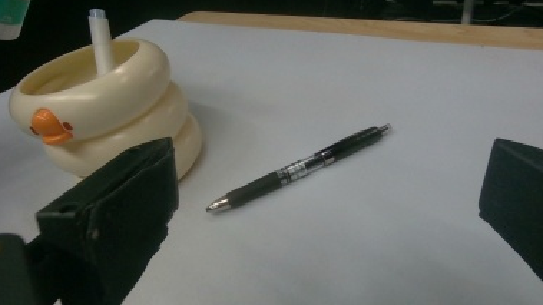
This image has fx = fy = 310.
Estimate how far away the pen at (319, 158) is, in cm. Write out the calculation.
Physical size ≈ 14.9 cm
Edges: (208, 211), (390, 126)
Size in the image = √((390 − 208)² + (211 − 126)²) = 201 px
Distance from the camera = focal length × physical size ÷ size in the image = 310 × 14.9 ÷ 201 = 23.0 cm
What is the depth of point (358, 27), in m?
0.465
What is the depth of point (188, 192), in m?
0.239
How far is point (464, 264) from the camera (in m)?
0.161
